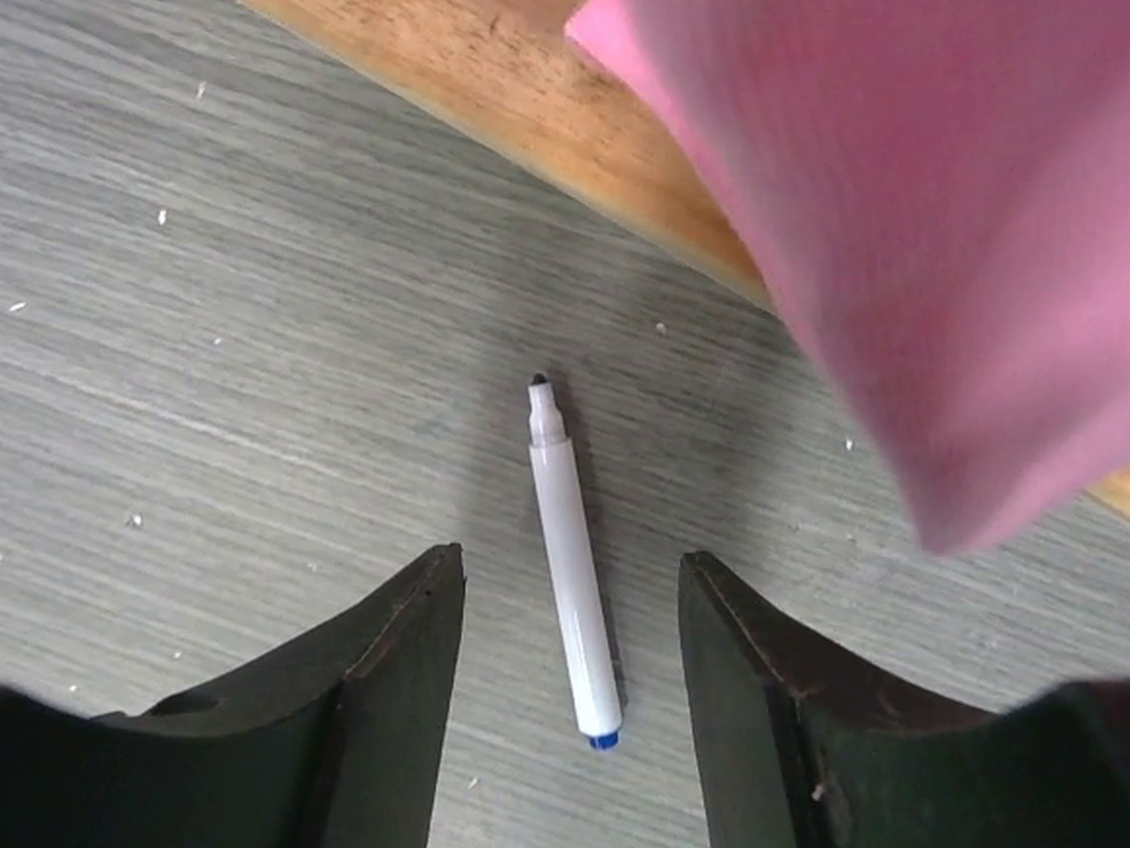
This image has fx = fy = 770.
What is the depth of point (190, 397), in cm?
17.2
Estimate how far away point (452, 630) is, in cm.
13.5
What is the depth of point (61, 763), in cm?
3.9
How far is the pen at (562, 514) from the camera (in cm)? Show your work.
Actual size ≈ 8.4 cm
Endpoints: (537, 376), (605, 749)
Size in pixels = sqrt((605 - 537)^2 + (749 - 376)^2) = 379 px
Depth = focal length * actual size / size in pixels = 770 * 8.4 / 379 = 17.1 cm
